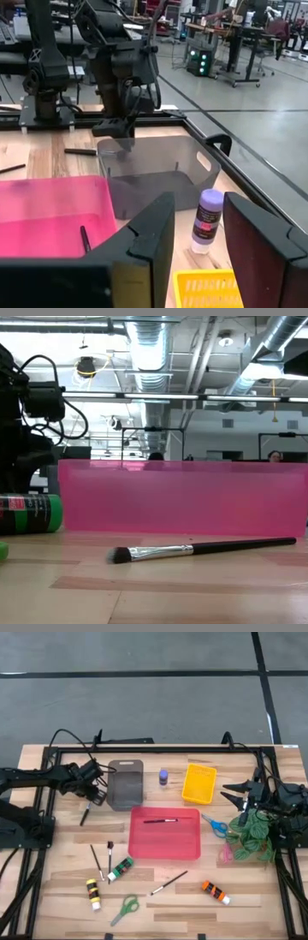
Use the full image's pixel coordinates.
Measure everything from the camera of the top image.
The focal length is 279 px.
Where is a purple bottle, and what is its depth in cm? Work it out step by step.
Pixel: (205, 219)
Endpoints: (195, 218), (218, 224)
Size in pixels = sqrt((218 - 195)**2 + (224 - 218)**2) = 24 px
Physical size ~ 3.2 cm
Depth = focal length * physical size / size in pixels = 279 * 3.2 / 24 = 37.2 cm
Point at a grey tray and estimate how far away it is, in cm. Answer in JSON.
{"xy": [156, 171], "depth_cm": 58.4}
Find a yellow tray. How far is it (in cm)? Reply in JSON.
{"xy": [209, 290], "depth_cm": 32.1}
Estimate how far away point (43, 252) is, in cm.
37.0
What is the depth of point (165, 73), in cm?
497.7
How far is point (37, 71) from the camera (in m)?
0.606
